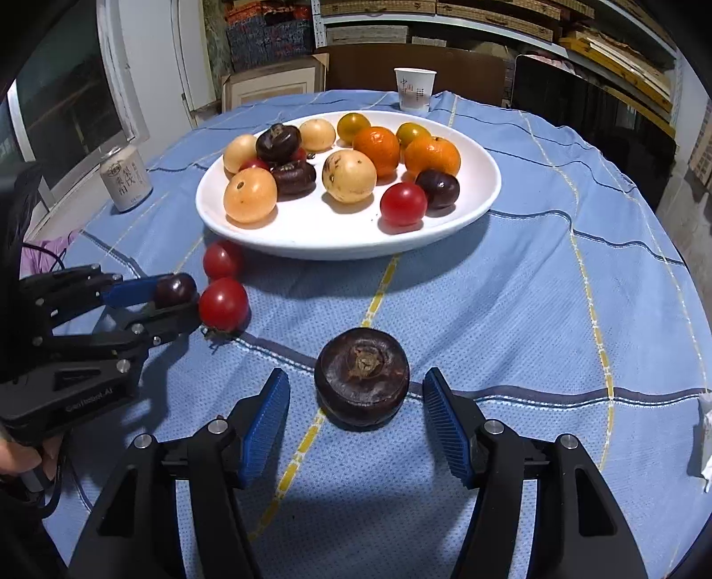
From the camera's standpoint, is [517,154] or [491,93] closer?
[517,154]

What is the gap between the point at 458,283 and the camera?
0.518ft

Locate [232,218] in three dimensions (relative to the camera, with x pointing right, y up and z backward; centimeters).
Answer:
(-9.2, 6.2, -17.9)

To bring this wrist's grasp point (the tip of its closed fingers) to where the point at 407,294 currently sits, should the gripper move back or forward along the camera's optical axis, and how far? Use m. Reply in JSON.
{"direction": "forward", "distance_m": 0.027}

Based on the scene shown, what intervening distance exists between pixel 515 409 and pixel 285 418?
0.363 ft

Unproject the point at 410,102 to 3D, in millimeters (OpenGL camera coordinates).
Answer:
(91, 350, -377)

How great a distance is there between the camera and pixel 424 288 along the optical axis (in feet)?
0.518

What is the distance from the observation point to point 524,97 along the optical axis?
0.744 m

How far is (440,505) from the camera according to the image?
3.48 inches

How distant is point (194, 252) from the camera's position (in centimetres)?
19.1

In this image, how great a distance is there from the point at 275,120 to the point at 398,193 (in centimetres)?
39.8

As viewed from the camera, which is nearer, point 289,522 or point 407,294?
point 289,522

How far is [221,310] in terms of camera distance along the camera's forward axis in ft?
0.428

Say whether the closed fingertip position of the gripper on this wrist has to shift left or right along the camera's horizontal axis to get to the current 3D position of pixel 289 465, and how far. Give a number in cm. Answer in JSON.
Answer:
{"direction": "left", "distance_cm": 3.2}

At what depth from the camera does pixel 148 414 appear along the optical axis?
4.48 inches

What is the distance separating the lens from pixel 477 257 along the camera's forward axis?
0.558 feet

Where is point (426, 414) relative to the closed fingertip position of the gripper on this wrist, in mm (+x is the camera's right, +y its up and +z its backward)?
(30, -14, 14)

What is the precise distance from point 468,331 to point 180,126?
1.644 m

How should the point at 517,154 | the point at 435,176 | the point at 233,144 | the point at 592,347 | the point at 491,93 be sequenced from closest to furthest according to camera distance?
1. the point at 592,347
2. the point at 435,176
3. the point at 233,144
4. the point at 517,154
5. the point at 491,93

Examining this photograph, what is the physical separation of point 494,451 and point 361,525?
0.067 m

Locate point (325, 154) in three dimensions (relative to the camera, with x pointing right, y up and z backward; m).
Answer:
(-0.035, 0.158, -0.258)

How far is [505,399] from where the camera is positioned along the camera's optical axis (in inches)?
4.49

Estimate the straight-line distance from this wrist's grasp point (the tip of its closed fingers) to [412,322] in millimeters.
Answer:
41

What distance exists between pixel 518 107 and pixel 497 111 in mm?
687

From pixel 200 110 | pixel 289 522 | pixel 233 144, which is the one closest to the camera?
pixel 289 522

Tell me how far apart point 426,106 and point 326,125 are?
259 mm

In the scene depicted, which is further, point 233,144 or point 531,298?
point 233,144
